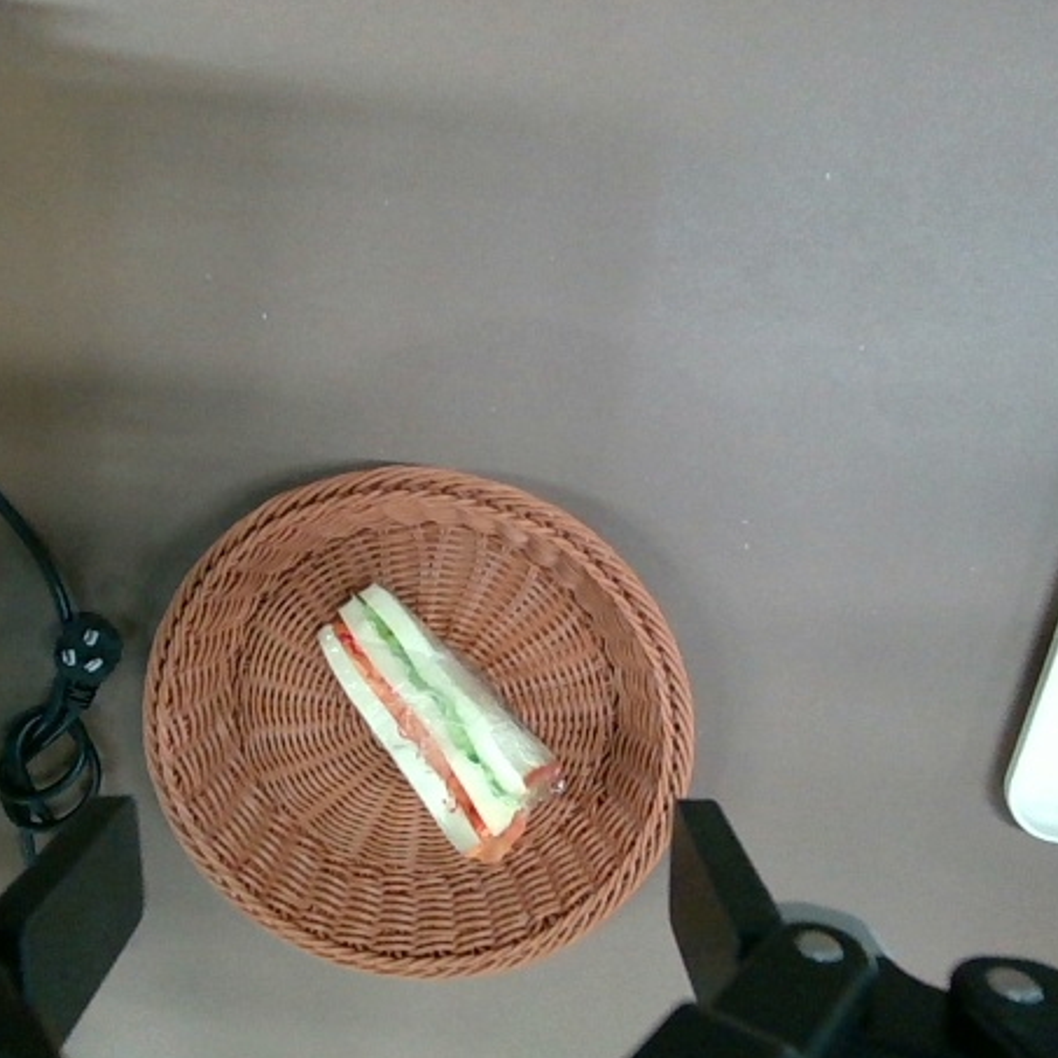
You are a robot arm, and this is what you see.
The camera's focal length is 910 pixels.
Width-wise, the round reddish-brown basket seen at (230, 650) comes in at 28.9cm.
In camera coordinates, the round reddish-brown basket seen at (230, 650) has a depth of 51.0cm.
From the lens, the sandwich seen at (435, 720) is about 43.2cm away.
